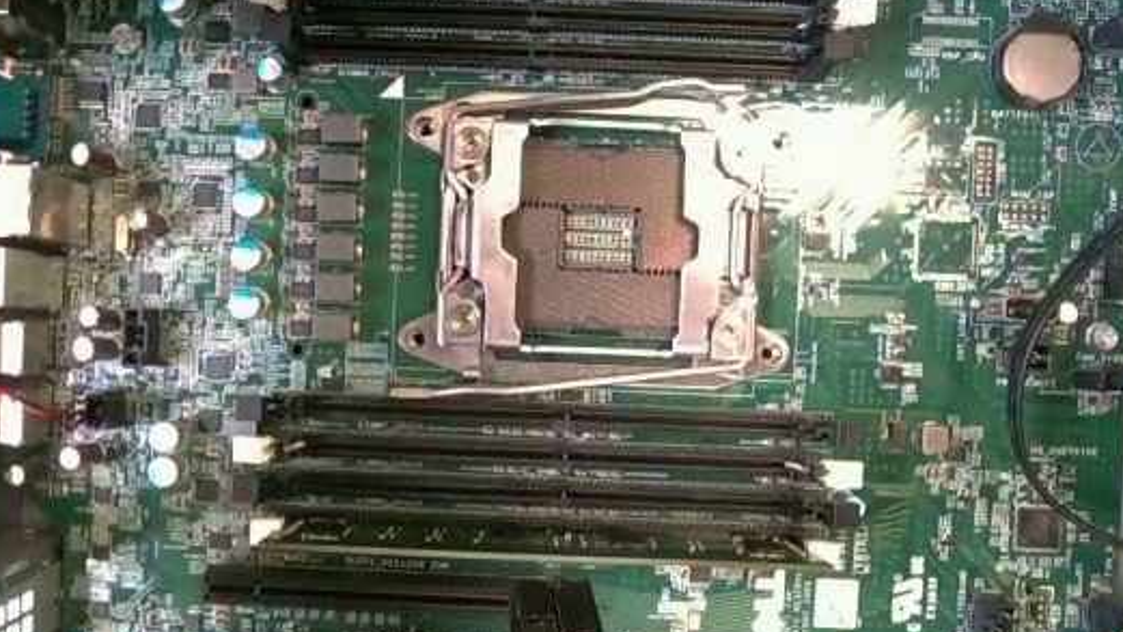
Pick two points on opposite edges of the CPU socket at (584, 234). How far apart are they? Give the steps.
Real size ≈ 8.1 cm
Opposite edges: (442, 234), (757, 234)
Size in pixels = 757 - 442 = 315 px
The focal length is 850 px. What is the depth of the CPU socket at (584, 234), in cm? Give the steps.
Depth = focal length * real size / size in pixels = 850 * 8.1 / 315 = 21.9 cm
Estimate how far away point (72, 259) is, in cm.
22.9
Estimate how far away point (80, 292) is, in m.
0.23
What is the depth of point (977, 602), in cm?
22.3
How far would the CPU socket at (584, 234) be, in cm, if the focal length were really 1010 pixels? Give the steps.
Depth = focal length * real size / size in pixels = 1010 * 8.1 / 315 = 26.0 cm
